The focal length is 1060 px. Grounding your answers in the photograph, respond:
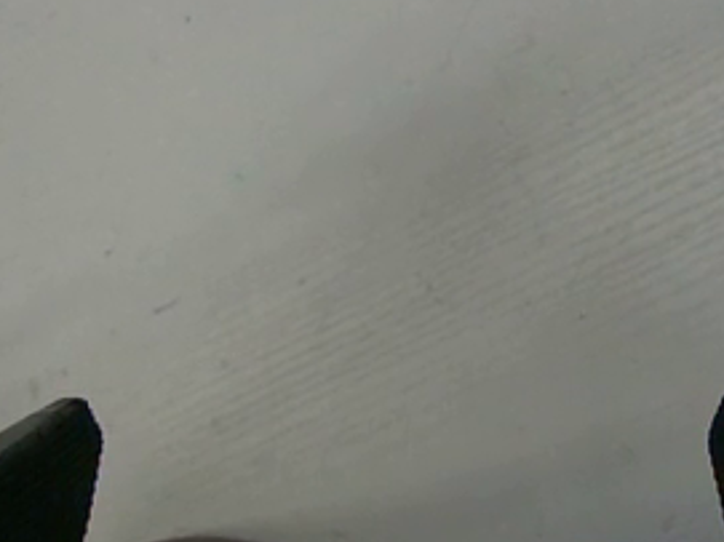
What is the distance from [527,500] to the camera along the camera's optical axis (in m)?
0.317

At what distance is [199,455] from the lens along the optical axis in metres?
0.360

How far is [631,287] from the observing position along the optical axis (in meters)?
0.307

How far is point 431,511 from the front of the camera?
1.077 feet

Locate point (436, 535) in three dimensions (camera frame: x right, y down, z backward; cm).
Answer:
(2.4, 8.3, -32.7)

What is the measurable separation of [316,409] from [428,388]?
0.129 ft

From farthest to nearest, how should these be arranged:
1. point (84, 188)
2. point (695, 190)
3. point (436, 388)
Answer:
point (84, 188) → point (436, 388) → point (695, 190)

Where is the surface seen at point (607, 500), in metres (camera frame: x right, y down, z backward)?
(0.073, 0.068, -0.307)

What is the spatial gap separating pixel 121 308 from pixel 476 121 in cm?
14.2

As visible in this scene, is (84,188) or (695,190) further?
(84,188)

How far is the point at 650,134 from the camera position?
306mm

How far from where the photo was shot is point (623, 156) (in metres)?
0.309

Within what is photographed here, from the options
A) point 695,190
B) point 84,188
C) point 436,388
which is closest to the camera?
point 695,190

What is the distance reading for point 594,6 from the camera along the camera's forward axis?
0.313 metres

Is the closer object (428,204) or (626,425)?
(626,425)

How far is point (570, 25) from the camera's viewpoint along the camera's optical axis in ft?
1.036

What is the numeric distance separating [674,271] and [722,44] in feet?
0.220

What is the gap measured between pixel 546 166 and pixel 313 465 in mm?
122

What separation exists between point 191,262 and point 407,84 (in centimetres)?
9.7

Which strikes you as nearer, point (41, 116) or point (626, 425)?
point (626, 425)

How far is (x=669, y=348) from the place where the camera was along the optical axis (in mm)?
302

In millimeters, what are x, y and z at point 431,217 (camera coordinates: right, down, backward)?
(22, -17, -331)

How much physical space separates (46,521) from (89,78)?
0.275 m
